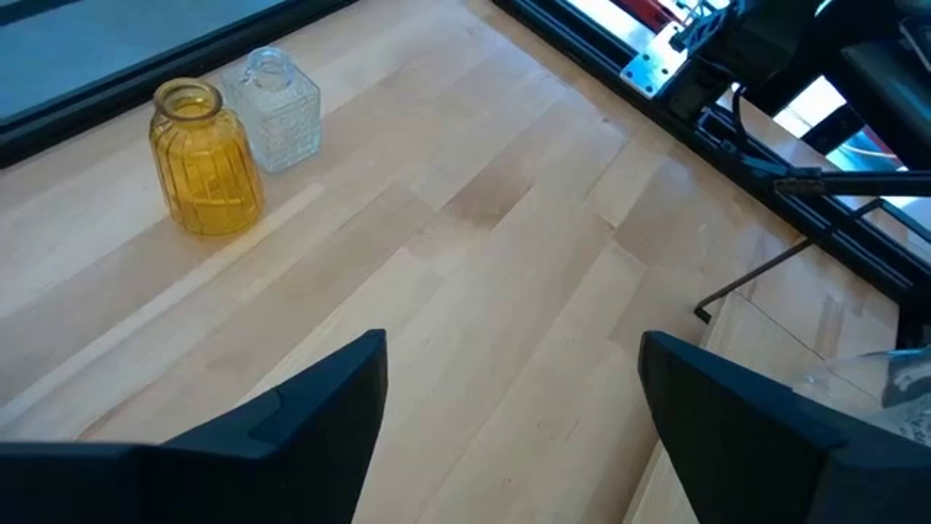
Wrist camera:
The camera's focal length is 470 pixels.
gripper to the ribbed amber vase at x=211, y=184: go left or go right?
left
How much more forward travel do the fingers need to be level with the ribbed amber vase at x=211, y=184? (Unit: millimetres)
216 mm
